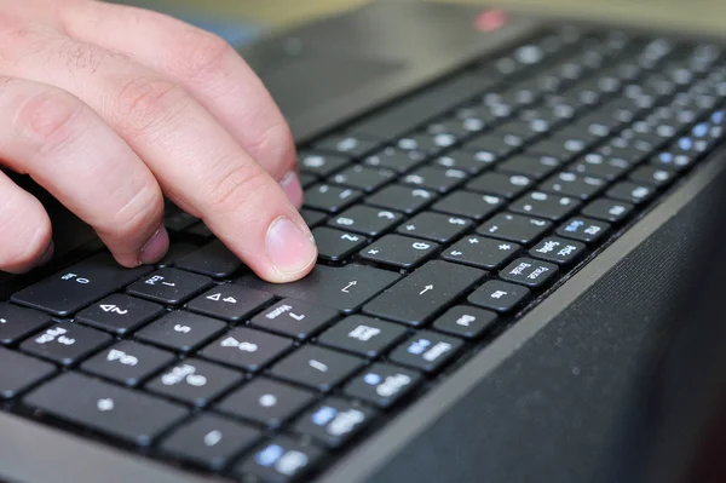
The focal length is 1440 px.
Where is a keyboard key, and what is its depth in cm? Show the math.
Position in the image: (107, 408)
Edge pixels: (30, 392), (177, 421)
Apparent size = √((177 − 30)² + (421 − 392)²) = 150 px
Real size ≈ 2.8 cm
Depth = focal length × real size / apparent size = 1440 × 2.8 / 150 = 26.9 cm
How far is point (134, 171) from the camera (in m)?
0.32
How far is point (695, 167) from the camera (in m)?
0.39
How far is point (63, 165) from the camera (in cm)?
31.9
